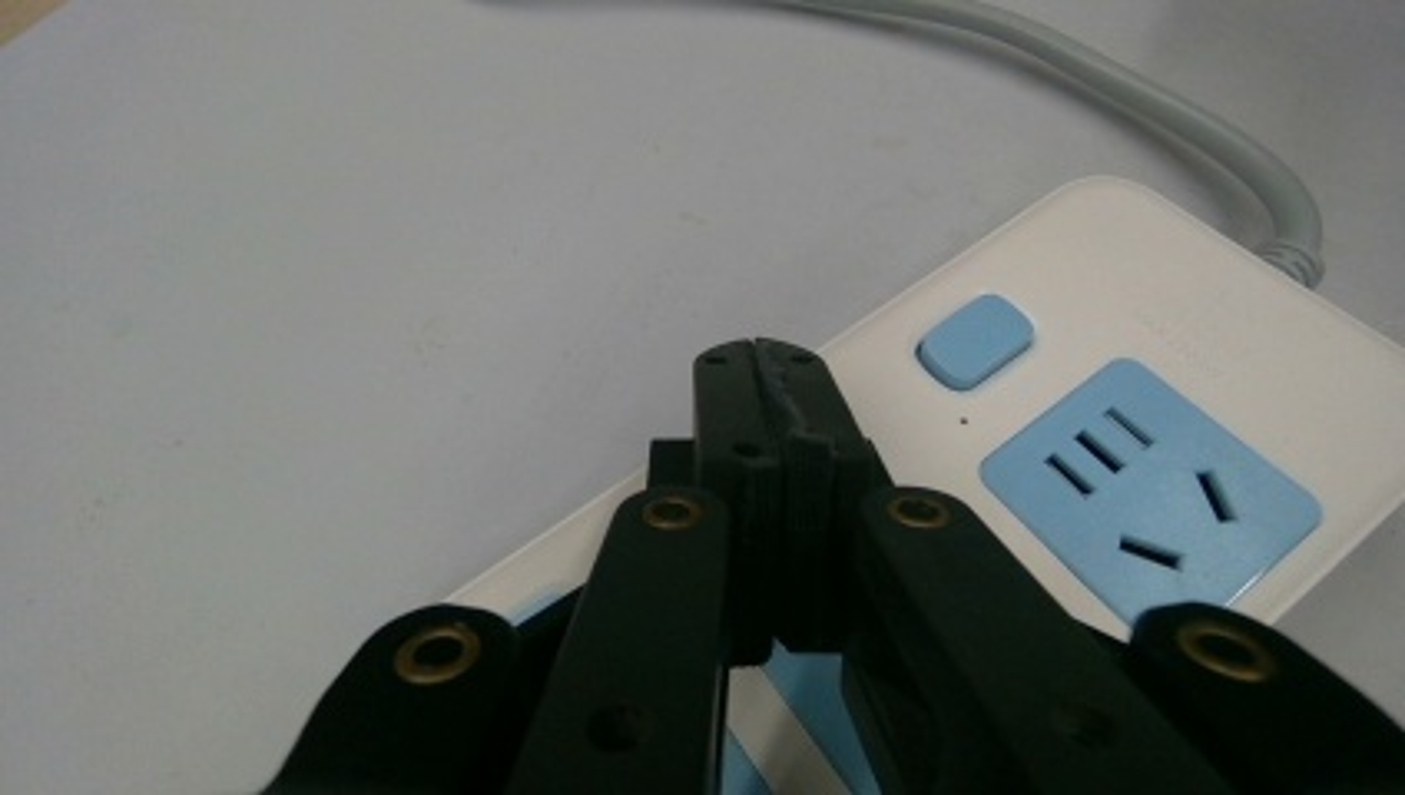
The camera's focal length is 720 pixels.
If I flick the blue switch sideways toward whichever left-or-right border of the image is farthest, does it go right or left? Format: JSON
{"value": "left"}
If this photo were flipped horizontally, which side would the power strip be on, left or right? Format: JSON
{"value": "left"}
